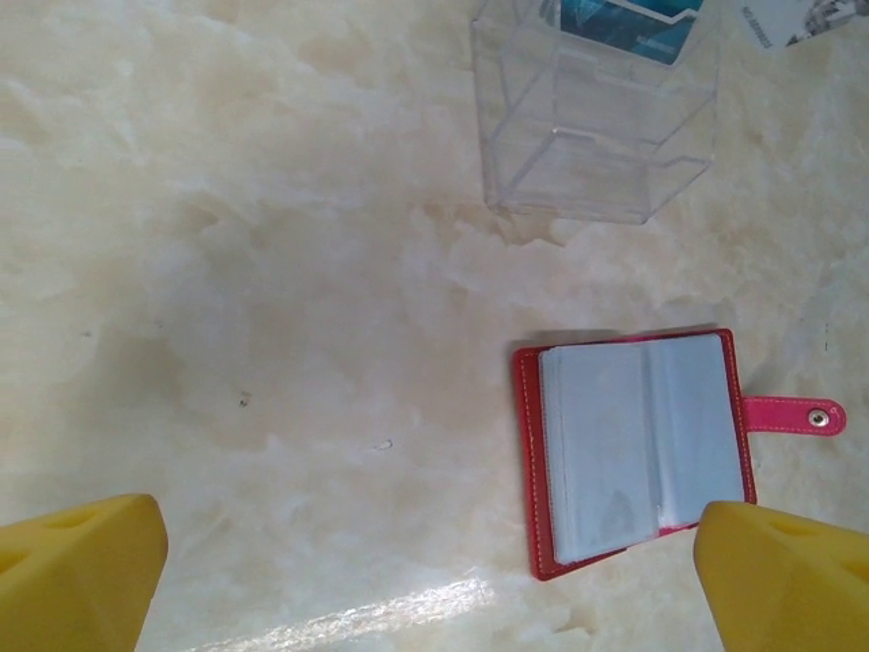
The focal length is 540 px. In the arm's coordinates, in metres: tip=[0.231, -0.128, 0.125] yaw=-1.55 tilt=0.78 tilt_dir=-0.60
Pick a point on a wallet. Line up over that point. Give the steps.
Wallet: pixel (634, 424)
Going straight down, the gripper lands at: (273, 466)
Gap right in the image ≈ 0.170 m
Gap up in the image ≈ 0.014 m
Image right, in the arm's axes = (cos(yaw), sin(yaw)) = (cos(-1.55), sin(-1.55)) = (0.021, -1.000)
Image up, in the arm's axes = (-sin(yaw), cos(yaw)) = (1.000, 0.021)
Move = gap right · image right + gap up · image up = 0.170 · (0.021, -1.000) + 0.014 · (1.000, 0.021) = (0.018, -0.170) m
Goal = tip + move = (0.231, -0.128) + (0.018, -0.170) = (0.249, -0.298) m
Length of the move = √(0.018² + (-0.170)²) = 0.171 m
Already lined up (within 0.02 m)? 0.171 ≥ 0.02, so no
